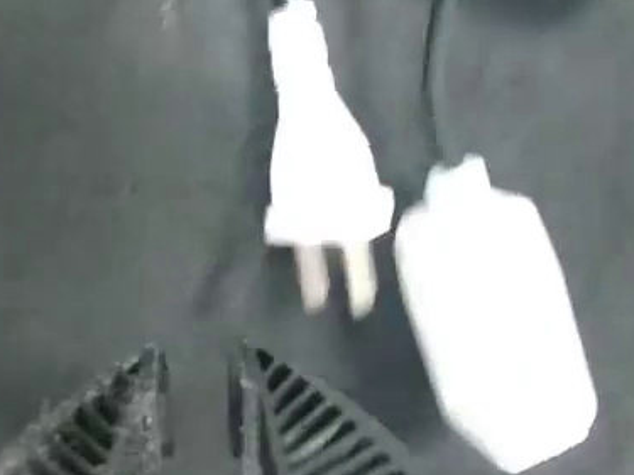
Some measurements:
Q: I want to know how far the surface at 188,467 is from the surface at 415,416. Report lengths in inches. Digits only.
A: 2.1
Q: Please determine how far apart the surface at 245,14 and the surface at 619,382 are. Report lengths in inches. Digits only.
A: 5.0
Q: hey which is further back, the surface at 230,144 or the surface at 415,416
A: surface at 415,416
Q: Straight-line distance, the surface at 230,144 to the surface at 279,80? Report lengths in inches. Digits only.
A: 0.6
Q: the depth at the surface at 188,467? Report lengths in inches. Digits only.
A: 6.5
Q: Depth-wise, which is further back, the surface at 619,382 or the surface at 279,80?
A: surface at 619,382
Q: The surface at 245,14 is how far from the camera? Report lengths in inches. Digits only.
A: 5.8
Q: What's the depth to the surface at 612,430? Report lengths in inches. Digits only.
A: 7.8
